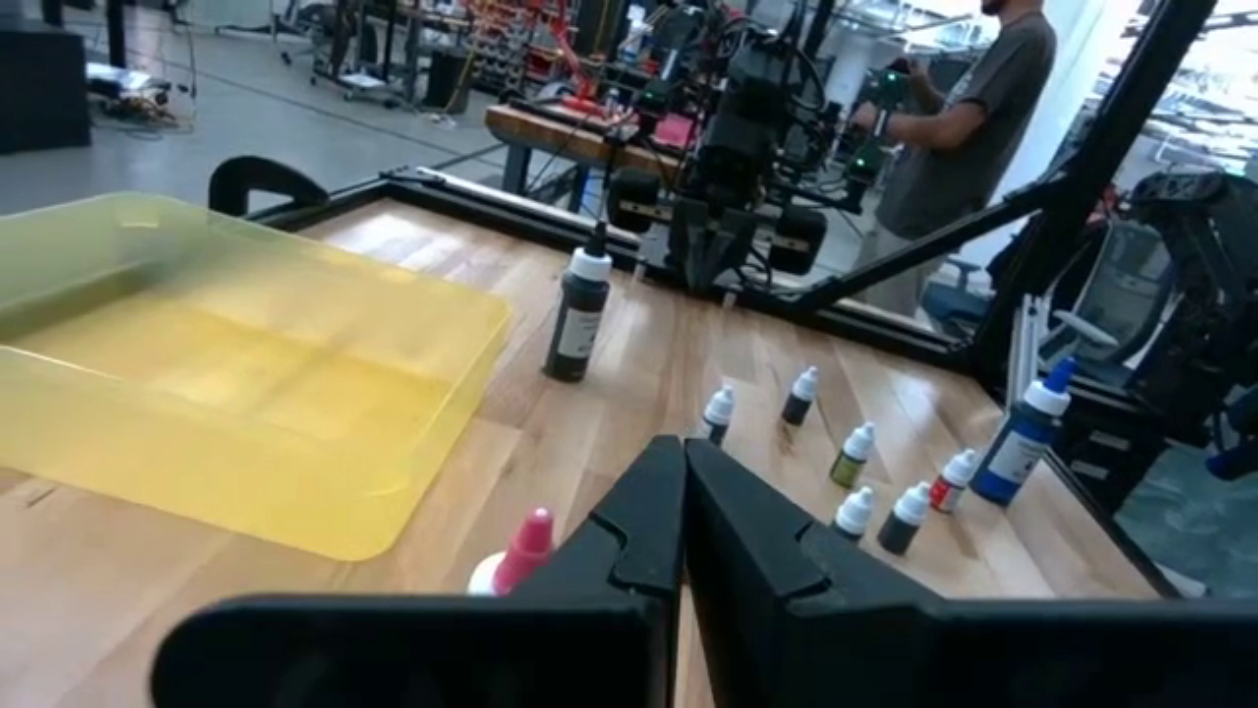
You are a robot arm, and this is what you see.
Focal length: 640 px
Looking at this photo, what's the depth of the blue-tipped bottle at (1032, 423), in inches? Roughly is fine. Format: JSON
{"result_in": 18}
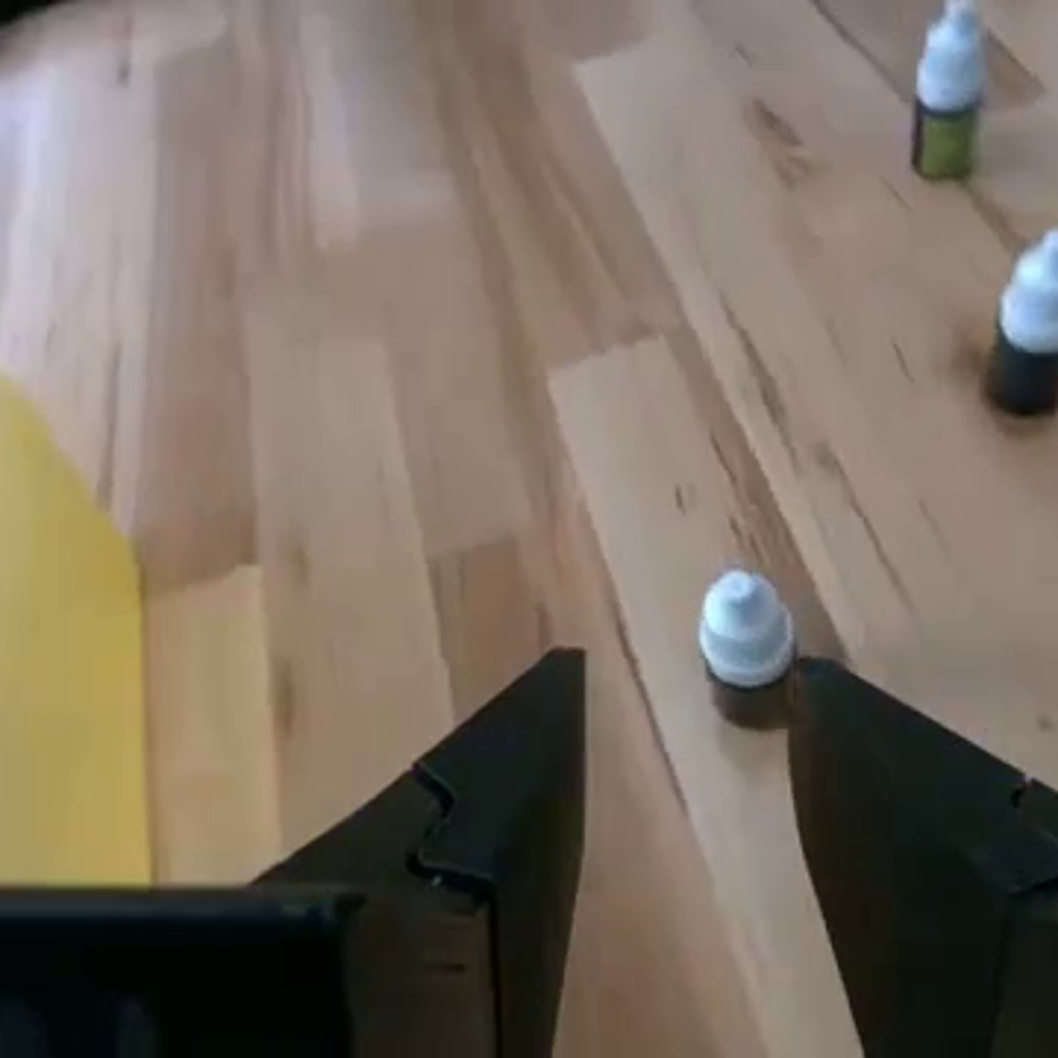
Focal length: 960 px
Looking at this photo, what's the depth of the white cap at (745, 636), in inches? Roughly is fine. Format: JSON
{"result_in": 7}
